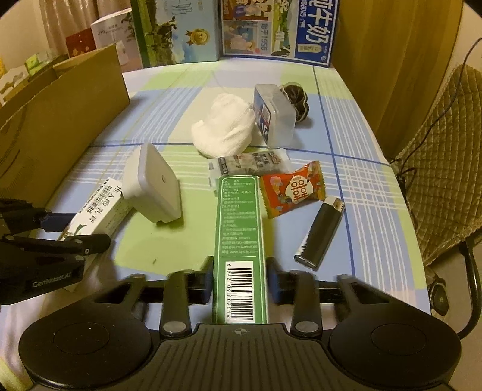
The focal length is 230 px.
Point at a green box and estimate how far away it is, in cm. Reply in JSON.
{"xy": [240, 299], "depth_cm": 10.4}
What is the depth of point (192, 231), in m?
0.21
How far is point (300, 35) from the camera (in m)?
0.40
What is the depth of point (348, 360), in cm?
4.1
